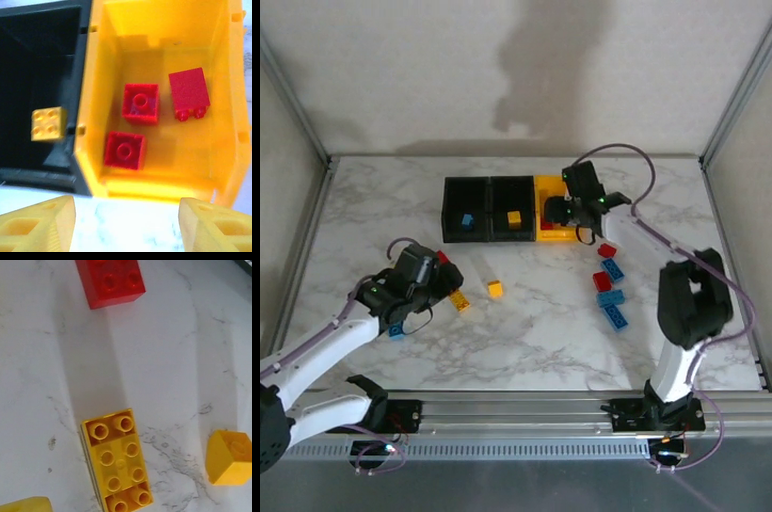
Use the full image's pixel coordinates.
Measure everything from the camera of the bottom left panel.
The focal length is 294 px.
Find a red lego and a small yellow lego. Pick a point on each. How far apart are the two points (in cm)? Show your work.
Red lego: at (107, 273), depth: about 16.5 cm
Small yellow lego: at (233, 457), depth: about 20.8 cm
Gap across the image: about 13.7 cm
Depth gap = 20.8 - 16.5 = 4.3 cm
Straight-line distance = sqrt(gap across the image^2 + depth gap^2) = sqrt(13.7^2 + 4.3^2) = 14.4 cm
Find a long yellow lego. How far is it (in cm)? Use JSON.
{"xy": [116, 465], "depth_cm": 17.5}
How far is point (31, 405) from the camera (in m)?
0.170
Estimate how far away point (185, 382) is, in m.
0.219
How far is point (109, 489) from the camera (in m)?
0.170
